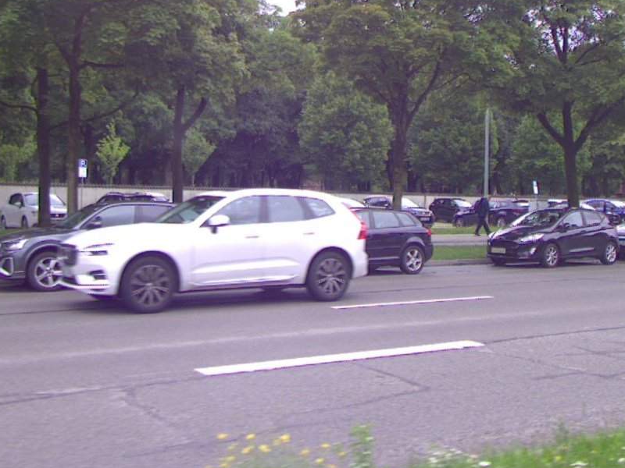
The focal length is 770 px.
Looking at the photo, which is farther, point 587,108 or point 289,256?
point 587,108

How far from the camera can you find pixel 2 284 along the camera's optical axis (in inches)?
506

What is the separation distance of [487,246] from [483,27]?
565cm

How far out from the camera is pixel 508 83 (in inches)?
1001

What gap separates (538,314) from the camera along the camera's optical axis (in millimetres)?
9828

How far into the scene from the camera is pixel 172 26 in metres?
14.8

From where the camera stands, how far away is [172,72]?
51.2 ft

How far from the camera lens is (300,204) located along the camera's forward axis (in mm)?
11709

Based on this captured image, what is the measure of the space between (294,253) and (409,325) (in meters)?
3.03

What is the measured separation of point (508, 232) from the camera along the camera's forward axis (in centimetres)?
1943

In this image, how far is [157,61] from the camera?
1541 centimetres

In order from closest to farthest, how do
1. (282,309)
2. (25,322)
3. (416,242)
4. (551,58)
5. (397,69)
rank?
(25,322) < (282,309) < (416,242) < (397,69) < (551,58)

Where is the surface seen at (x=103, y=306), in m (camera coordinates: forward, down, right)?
(10.13, 0.92, -2.78)

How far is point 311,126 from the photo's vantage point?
55.1 m

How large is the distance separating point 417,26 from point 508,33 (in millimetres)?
3002

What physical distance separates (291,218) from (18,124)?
85.2 feet

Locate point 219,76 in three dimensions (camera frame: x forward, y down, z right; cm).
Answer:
(1602, -319, -197)

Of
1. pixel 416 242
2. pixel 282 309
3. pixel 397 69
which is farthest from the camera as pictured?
pixel 397 69

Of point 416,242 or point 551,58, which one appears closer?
point 416,242

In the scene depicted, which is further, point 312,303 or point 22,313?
point 312,303

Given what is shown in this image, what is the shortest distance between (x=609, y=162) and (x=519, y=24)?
6061 centimetres

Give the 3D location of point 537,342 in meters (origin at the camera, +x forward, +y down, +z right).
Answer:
(7.79, 1.02, 2.20)

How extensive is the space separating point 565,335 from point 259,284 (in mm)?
5692
